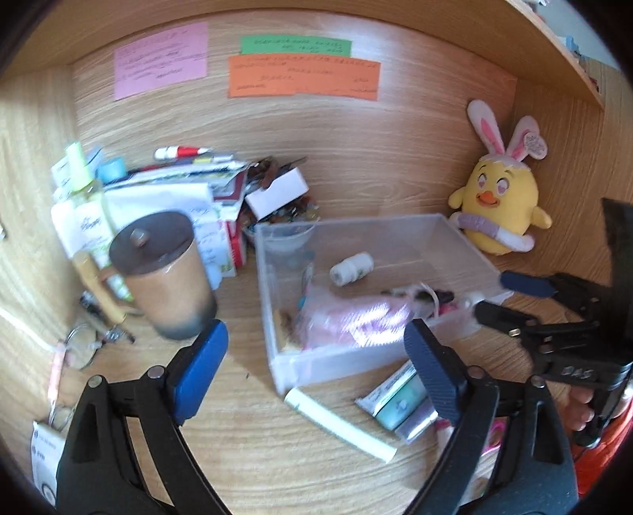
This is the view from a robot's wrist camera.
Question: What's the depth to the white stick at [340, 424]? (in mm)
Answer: 166 millimetres

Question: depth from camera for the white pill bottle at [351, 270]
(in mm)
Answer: 287 millimetres

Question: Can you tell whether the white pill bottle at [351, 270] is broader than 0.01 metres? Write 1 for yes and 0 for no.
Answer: 1

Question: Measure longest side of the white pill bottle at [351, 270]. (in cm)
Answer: 5.9 centimetres

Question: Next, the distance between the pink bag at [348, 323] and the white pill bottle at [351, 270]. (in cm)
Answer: 14.7 centimetres

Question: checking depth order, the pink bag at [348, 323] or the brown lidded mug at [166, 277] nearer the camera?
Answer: The pink bag

